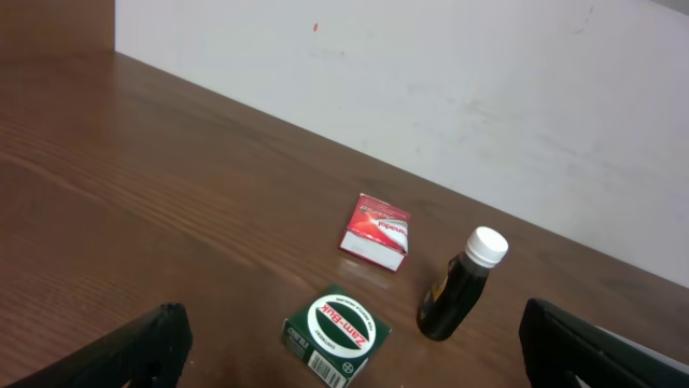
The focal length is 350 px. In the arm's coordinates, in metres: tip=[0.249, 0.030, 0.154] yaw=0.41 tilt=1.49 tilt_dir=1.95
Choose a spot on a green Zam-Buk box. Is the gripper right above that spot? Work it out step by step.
Green Zam-Buk box: at (334, 333)
Where the gripper would land: below the picture
Offset right in the picture ≈ 0.041 m
Offset up in the picture ≈ 0.103 m
Picture right, in the arm's axes = (cos(yaw), sin(yaw)) = (cos(0.41), sin(0.41)) = (0.917, 0.399)
Picture up, in the arm's axes = (-sin(yaw), cos(yaw)) = (-0.399, 0.917)
Move = offset right · picture right + offset up · picture up = 0.041 · (0.917, 0.399) + 0.103 · (-0.399, 0.917) = (-0.003, 0.111) m
Target = tip + move = (0.249, 0.030) + (-0.003, 0.111) = (0.246, 0.141) m
Length of the move = √((-0.003)² + 0.111²) = 0.111 m
Lined up (within 0.02 m)? 0.111 ≥ 0.02, so no
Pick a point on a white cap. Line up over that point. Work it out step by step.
White cap: at (487, 244)
Where the gripper would land: below the picture
Offset right in the picture ≈ 0.138 m
Offset up in the picture ≈ 0.153 m
Picture right, in the arm's axes = (cos(yaw), sin(yaw)) = (cos(0.41), sin(0.41)) = (0.917, 0.399)
Picture up, in the arm's axes = (-sin(yaw), cos(yaw)) = (-0.399, 0.917)
Move = offset right · picture right + offset up · picture up = 0.138 · (0.917, 0.399) + 0.153 · (-0.399, 0.917) = (0.065, 0.195) m
Target = tip + move = (0.249, 0.030) + (0.065, 0.195) = (0.314, 0.225) m
Length of the move = √(0.065² + 0.195²) = 0.206 m
Lined up before moving (within 0.02 m)? 0.206 ≥ 0.02, so no
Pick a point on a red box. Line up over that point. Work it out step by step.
Red box: at (377, 233)
Where the gripper would land: below the picture
Offset right in the picture ≈ 0.082 m
Offset up in the picture ≈ 0.234 m
Picture right, in the arm's axes = (cos(yaw), sin(yaw)) = (cos(0.41), sin(0.41)) = (0.917, 0.399)
Picture up, in the arm's axes = (-sin(yaw), cos(yaw)) = (-0.399, 0.917)
Move = offset right · picture right + offset up · picture up = 0.082 · (0.917, 0.399) + 0.234 · (-0.399, 0.917) = (-0.018, 0.247) m
Target = tip + move = (0.249, 0.030) + (-0.018, 0.247) = (0.231, 0.277) m
Length of the move = √((-0.018)² + 0.247²) = 0.248 m
Lined up before moving (within 0.02 m)? 0.248 ≥ 0.02, so no
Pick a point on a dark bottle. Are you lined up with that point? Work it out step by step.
Dark bottle: at (450, 298)
Where the gripper would land: below the picture
Offset right in the picture ≈ 0.135 m
Offset up in the picture ≈ 0.146 m
Picture right, in the arm's axes = (cos(yaw), sin(yaw)) = (cos(0.41), sin(0.41)) = (0.917, 0.399)
Picture up, in the arm's axes = (-sin(yaw), cos(yaw)) = (-0.399, 0.917)
Move = offset right · picture right + offset up · picture up = 0.135 · (0.917, 0.399) + 0.146 · (-0.399, 0.917) = (0.066, 0.188) m
Target = tip + move = (0.249, 0.030) + (0.066, 0.188) = (0.315, 0.218) m
Length of the move = √(0.066² + 0.188²) = 0.199 m
Lined up (within 0.02 m)? 0.199 ≥ 0.02, so no
